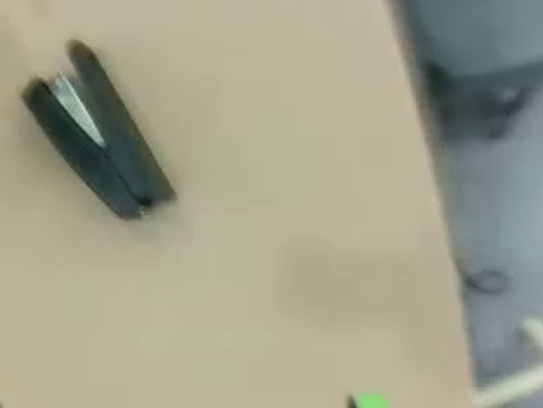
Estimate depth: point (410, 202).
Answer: 15.4 in
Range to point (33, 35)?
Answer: 16.2 in
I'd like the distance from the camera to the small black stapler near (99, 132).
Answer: 15.0 in
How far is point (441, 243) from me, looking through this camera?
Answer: 15.4 in
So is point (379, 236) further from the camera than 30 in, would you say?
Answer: no
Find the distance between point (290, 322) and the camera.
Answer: 15.4 in
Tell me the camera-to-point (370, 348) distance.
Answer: 15.3 in
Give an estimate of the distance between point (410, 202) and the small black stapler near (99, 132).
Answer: 7.9 in
